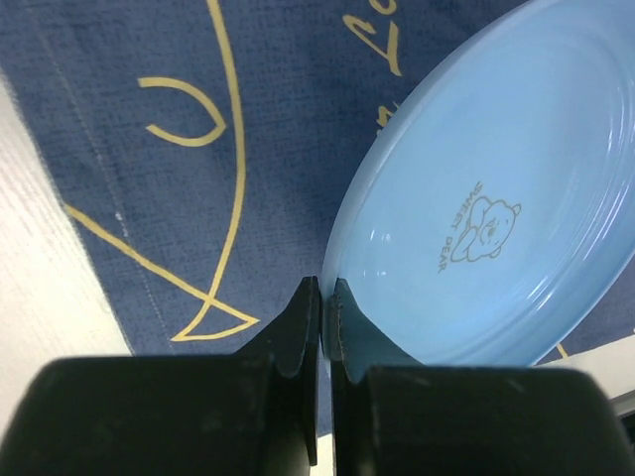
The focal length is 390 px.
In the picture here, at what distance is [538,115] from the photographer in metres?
0.155

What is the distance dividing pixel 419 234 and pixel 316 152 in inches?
2.68

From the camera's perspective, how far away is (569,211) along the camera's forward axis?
20.1 cm

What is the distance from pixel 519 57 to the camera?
13.2cm

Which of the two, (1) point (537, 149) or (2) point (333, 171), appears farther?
(2) point (333, 171)

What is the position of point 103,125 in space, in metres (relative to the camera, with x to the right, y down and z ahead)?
(-0.094, -0.048, 0.164)

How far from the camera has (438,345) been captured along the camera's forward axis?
0.209m

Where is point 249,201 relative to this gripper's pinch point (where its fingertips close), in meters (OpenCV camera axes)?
(-0.038, -0.038, 0.047)

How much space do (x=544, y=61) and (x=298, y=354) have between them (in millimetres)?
136

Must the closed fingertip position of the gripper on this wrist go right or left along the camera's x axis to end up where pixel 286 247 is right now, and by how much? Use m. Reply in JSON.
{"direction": "left", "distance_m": 0.021}

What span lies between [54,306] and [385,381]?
21.7 cm

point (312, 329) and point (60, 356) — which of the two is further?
point (60, 356)

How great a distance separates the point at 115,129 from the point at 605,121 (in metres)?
0.219

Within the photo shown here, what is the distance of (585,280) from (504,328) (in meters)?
0.053

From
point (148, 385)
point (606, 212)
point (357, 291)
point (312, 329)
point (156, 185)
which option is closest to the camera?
point (148, 385)

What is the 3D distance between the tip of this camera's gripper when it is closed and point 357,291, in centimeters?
1.7

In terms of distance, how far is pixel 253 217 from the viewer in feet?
0.657

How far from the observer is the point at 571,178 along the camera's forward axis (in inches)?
7.42

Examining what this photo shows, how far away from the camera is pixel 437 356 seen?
21.0 centimetres

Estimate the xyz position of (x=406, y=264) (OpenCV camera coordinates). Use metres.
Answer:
(0.036, 0.011, 0.167)

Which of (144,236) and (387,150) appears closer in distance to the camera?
(387,150)

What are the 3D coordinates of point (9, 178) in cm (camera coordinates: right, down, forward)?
(-13.5, -2.6, 16.6)

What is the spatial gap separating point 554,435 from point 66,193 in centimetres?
19.9

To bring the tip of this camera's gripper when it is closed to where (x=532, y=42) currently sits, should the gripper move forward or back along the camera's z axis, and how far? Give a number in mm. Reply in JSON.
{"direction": "back", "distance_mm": 19}

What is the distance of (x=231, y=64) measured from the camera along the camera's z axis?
6.58 inches

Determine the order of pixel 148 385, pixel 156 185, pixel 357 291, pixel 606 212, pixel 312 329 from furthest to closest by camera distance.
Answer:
1. pixel 606 212
2. pixel 156 185
3. pixel 357 291
4. pixel 312 329
5. pixel 148 385

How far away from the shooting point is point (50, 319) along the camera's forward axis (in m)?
0.198
